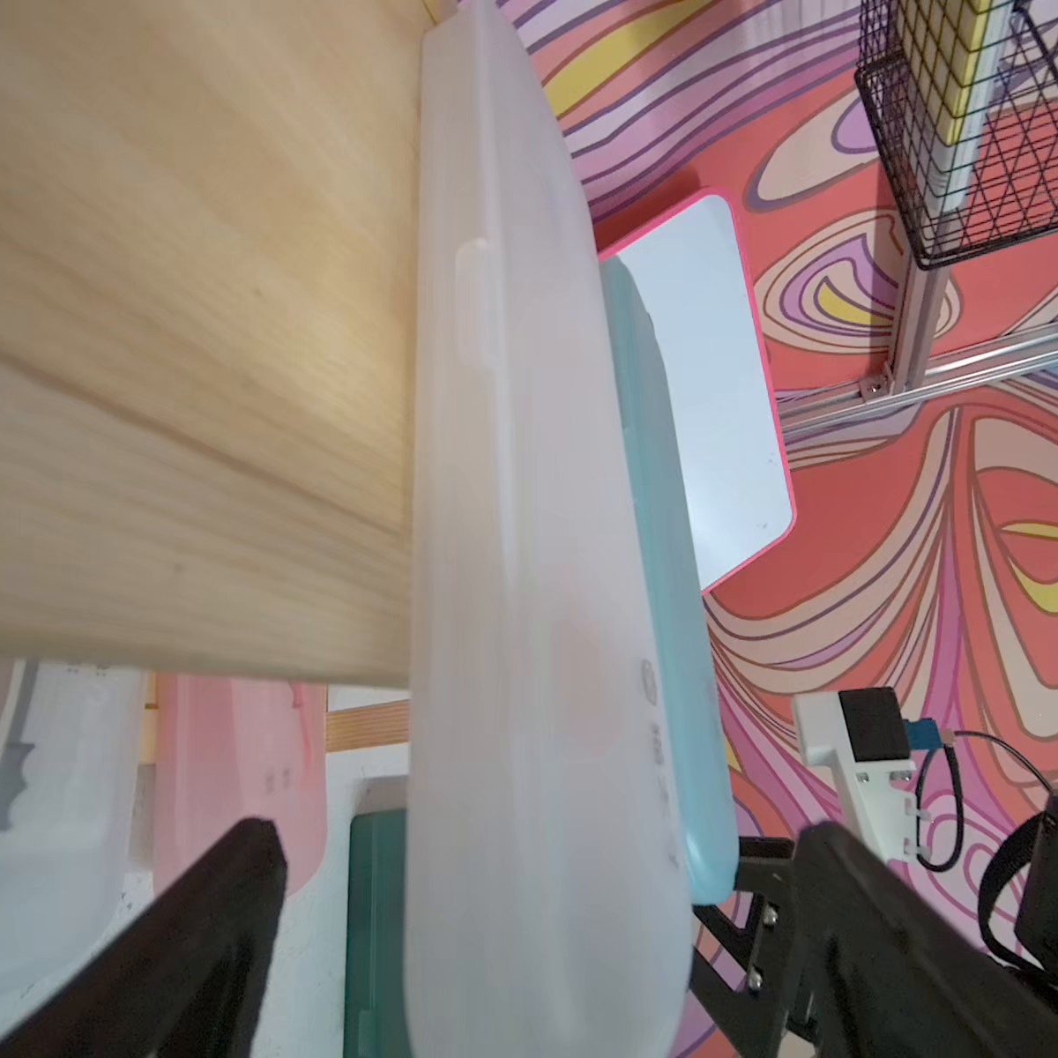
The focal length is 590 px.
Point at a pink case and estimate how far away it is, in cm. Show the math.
Location: (238, 762)
Endpoints: (156, 782), (325, 784)
Apparent size = sqrt((325 - 156)^2 + (784 - 782)^2) = 169 px
Real size: about 7.7 cm
Depth = focal length * real size / apparent size = 590 * 7.7 / 169 = 26.9 cm
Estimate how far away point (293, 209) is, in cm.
8.6
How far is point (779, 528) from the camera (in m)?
0.630
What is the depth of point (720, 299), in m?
0.485
